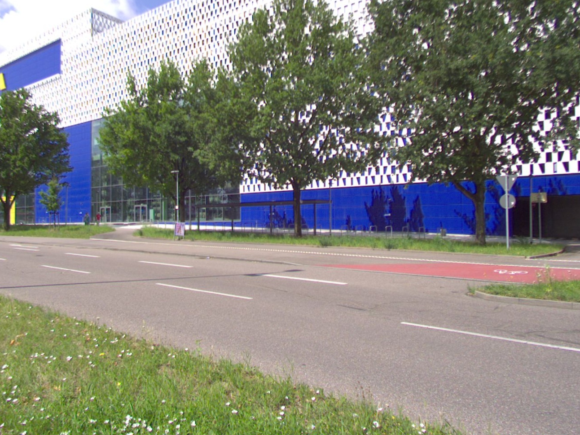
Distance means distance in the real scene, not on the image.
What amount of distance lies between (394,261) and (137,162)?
21827mm

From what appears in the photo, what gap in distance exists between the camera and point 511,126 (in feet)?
72.8

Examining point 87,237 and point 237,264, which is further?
point 87,237

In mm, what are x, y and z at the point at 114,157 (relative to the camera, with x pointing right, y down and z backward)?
(-12628, -4172, -31162)

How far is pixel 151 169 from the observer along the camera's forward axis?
32.6 meters

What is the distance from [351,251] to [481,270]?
7541 mm

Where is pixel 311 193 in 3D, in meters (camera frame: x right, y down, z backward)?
(2.05, -2.32, -44.45)

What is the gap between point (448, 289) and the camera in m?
10.9

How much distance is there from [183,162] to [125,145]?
7.06 m

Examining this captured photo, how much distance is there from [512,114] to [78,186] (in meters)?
62.0

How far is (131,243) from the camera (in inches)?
1145

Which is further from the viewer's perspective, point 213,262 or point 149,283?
point 213,262

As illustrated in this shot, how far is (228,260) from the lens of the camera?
18.6 metres

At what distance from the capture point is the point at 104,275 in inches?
475

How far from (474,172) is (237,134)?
13.2 m

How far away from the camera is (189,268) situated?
14.9 meters

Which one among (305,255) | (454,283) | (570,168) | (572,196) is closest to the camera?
(454,283)

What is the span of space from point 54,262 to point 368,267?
37.0 ft

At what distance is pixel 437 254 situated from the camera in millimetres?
19508

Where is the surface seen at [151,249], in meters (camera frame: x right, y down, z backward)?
(-7.59, 1.70, -24.08)

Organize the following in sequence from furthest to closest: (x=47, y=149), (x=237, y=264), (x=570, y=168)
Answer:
1. (x=47, y=149)
2. (x=570, y=168)
3. (x=237, y=264)

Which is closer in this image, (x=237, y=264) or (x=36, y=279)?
(x=36, y=279)

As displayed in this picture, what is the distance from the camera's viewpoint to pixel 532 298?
9.02 m
